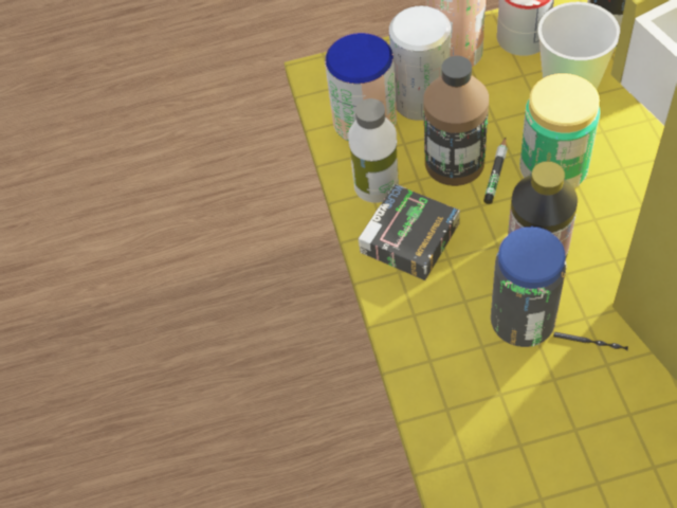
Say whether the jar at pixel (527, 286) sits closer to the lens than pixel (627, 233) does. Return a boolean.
true

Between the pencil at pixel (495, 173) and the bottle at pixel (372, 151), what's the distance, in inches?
6.1in

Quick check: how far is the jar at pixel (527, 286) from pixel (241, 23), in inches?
73.3in

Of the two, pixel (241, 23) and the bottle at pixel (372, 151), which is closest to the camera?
the bottle at pixel (372, 151)

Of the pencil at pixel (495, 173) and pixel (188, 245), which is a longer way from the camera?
pixel (188, 245)

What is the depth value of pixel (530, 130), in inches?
40.9in

